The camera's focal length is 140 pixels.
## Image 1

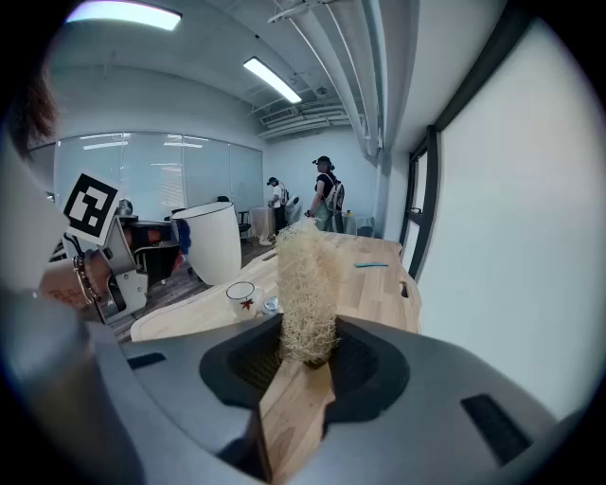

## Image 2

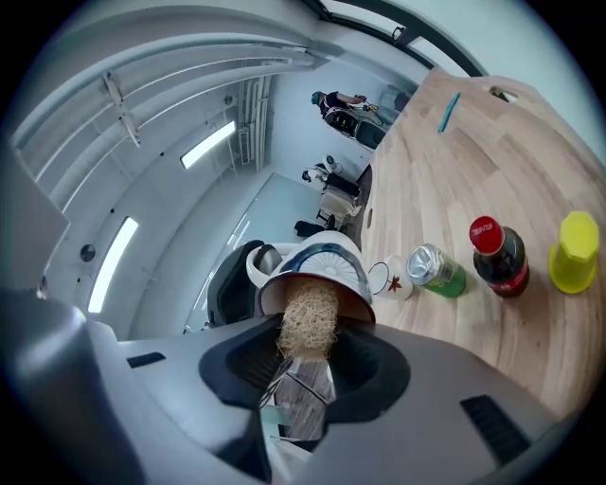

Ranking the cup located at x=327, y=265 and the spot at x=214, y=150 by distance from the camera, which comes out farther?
The spot at x=214, y=150, by depth.

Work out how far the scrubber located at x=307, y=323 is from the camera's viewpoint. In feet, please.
That's 0.3ft.

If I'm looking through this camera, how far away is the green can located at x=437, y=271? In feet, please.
The green can located at x=437, y=271 sits about 0.5ft away.

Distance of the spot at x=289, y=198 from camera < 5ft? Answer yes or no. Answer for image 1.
No.

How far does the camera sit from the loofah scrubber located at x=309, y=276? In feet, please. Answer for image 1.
Maybe 0.3ft.

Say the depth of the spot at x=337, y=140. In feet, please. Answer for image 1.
The depth is 9.3ft.

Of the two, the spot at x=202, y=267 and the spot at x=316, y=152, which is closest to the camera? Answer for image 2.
The spot at x=202, y=267, by the look of it.

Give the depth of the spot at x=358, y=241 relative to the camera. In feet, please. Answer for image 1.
3.5ft or so.

